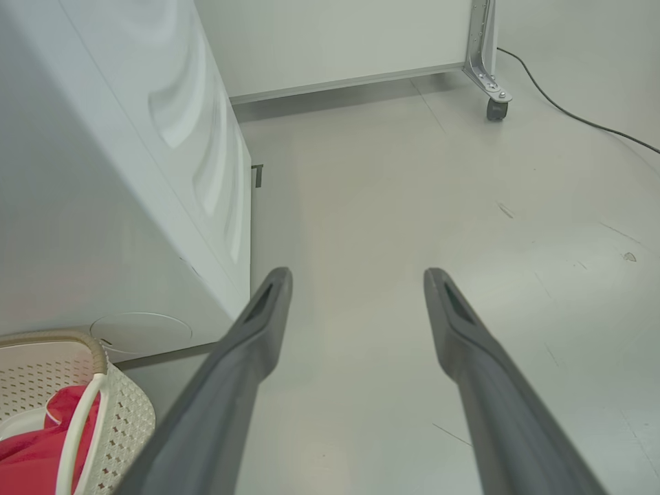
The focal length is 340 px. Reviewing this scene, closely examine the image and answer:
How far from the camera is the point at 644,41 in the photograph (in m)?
0.922

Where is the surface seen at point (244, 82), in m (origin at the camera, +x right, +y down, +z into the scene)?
(-0.199, -0.379, 0.781)

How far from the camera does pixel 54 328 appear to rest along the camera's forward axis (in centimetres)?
35.5

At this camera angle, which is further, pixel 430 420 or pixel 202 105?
pixel 202 105

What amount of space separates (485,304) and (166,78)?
0.466 meters

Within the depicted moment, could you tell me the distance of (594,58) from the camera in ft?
2.898

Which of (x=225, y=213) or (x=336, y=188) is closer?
(x=225, y=213)

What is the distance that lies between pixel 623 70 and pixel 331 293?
0.985m

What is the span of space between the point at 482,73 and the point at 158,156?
0.792 meters

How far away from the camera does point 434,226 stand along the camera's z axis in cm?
56.2

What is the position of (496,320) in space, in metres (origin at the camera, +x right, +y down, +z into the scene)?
(0.219, 0.096, 0.441)

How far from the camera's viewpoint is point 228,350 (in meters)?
0.072

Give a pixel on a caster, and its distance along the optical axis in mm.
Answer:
(494, 106), 729 mm

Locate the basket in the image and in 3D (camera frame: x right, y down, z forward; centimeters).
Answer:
(130, 413), at (-20.1, 16.7, 34.3)

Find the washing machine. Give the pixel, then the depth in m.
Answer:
(111, 172), 0.235 m

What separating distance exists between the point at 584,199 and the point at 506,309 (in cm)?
28.4

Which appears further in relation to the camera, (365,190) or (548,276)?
(365,190)

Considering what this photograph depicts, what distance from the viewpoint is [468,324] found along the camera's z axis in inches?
3.17

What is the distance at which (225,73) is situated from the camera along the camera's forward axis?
29.68 inches

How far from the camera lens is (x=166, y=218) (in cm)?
28.8
